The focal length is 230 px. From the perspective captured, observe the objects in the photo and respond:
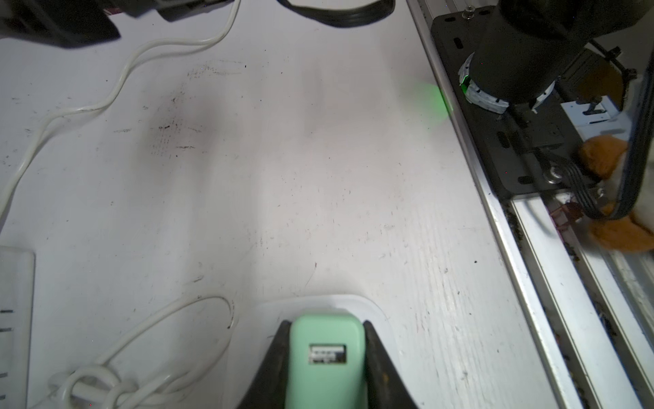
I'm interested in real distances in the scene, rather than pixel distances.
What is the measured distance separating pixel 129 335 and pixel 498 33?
0.335 metres

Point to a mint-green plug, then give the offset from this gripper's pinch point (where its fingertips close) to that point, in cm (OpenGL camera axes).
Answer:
[325,357], offset (0.1, 0.3, 2.0)

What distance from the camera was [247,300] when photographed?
17.2cm

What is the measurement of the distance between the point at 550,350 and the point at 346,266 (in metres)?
0.133

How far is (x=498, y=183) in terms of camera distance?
17.6 centimetres

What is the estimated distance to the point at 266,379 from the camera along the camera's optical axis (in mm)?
65

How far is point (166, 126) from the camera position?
248 mm

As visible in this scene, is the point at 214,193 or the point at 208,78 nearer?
the point at 214,193

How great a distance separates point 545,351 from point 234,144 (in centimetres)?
27.9

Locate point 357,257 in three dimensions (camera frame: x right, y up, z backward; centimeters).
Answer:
(2.4, -4.1, -17.4)

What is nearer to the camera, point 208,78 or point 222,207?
point 222,207

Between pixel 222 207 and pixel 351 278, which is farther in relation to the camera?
pixel 222 207

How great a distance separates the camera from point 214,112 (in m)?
0.247

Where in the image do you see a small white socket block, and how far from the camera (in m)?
[375,311], 0.158 m

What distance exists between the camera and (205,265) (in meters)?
0.186

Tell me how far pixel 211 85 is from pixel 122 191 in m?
0.138

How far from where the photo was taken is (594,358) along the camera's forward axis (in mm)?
137

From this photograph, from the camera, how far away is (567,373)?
0.136 meters

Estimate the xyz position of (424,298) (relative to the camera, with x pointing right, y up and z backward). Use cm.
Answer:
(6.9, -6.4, -15.9)
